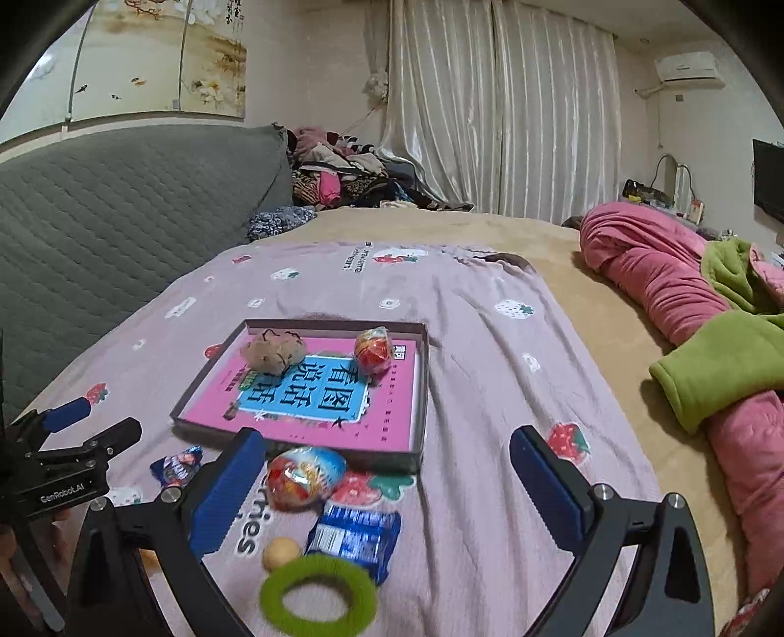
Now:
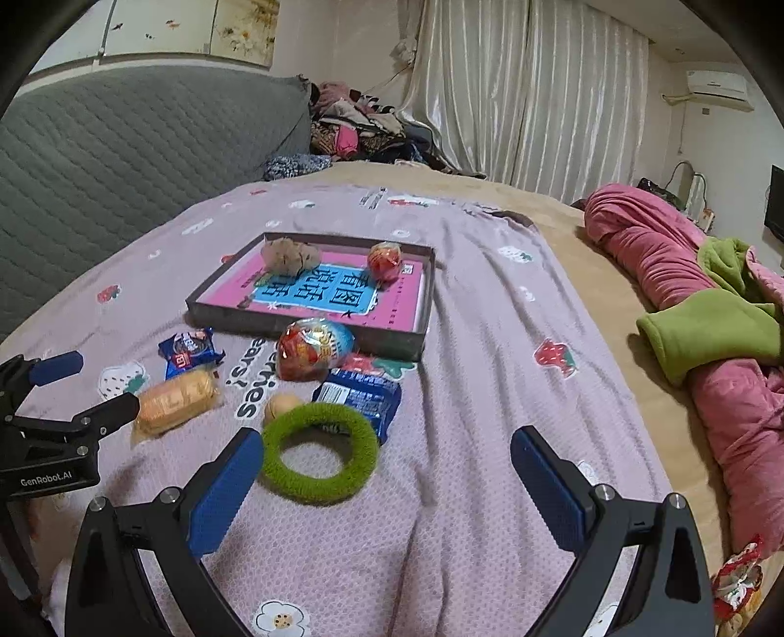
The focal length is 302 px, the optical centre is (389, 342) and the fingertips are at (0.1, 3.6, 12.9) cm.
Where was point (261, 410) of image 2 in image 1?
[259, 548]
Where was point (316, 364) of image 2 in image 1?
[308, 500]
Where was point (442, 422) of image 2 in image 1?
[444, 549]
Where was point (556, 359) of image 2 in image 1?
[567, 447]
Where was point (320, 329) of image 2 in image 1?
[306, 464]
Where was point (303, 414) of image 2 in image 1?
[298, 569]
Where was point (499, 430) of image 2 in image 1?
[505, 552]
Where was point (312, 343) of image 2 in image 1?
[300, 482]
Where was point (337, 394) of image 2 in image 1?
[332, 539]
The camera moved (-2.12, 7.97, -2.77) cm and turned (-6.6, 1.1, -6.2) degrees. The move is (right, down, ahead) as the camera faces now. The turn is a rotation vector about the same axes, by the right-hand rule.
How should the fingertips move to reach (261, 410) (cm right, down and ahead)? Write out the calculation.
Same point in image 1: (259, 548)
Lens distortion: too large to triangulate
Depth by eye ≈ 24.1 cm
Right of the camera ≈ -11.1 cm
Down from the camera ≈ 5.9 cm
From the fingertips = (right, down, depth) - fingertips = (-11.1, 5.9, 24.1) - (0.1, 3.6, 12.9) = (-11.2, 2.3, 11.2) cm
If I closed now, would that point be between the fingertips? no
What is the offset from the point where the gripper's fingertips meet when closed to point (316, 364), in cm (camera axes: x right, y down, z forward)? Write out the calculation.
Same point in image 1: (308, 500)
Lens distortion: too large to triangulate
Depth by eye ≈ 26.6 cm
Right of the camera = (x - centre x) * depth / focal length = (316 - 389) * 26.6 / 302 = -6.4 cm
Down from the camera = (y - centre y) * depth / focal length = (364 - 342) * 26.6 / 302 = 1.9 cm
From the fingertips = (right, down, depth) - fingertips = (-6.4, 1.9, 26.6) - (0.1, 3.6, 12.9) = (-6.5, -1.7, 13.7) cm
If I closed now, would that point be between the fingertips? no
